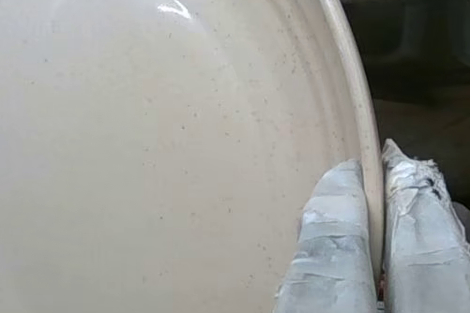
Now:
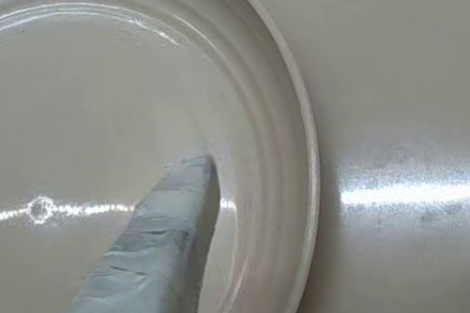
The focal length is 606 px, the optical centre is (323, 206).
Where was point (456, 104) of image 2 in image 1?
out of view
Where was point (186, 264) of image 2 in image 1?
on the gripper
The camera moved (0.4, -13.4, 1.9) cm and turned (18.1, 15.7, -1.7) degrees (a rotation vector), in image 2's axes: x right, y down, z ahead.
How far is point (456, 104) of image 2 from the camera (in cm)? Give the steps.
In image 1: out of view, so can't triangulate
Estimated depth ~ 19.6 cm
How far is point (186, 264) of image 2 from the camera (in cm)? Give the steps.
In image 1: it moves with the camera, so can't triangulate
Estimated depth ~ 9.7 cm
